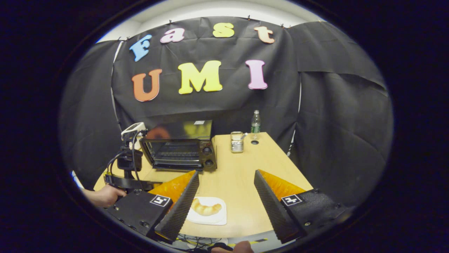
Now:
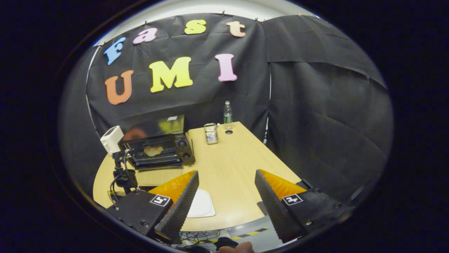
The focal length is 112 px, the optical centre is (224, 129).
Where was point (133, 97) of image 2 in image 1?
[160, 96]
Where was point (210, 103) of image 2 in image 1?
[239, 111]
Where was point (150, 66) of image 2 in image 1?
[179, 67]
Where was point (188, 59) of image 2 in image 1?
[218, 63]
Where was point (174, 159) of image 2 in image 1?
[195, 164]
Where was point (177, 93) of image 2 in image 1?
[206, 98]
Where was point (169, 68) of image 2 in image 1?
[199, 71]
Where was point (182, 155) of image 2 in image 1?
[204, 161]
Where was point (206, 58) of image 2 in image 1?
[236, 63]
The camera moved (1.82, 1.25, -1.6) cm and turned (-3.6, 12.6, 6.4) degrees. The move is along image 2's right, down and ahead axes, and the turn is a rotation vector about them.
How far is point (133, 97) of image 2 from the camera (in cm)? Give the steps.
In image 1: (160, 96)
Lens distortion: too large to triangulate
Estimated depth ≈ 67.5 cm
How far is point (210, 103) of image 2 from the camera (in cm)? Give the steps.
In image 1: (239, 111)
Lens distortion: small
Without the rotation = (239, 111) rotated by (3.6, -12.6, -6.4) degrees = (212, 104)
Parallax in x = 212 − 210 = 2 px, too small to triangulate
Estimated depth ≈ 93.6 cm
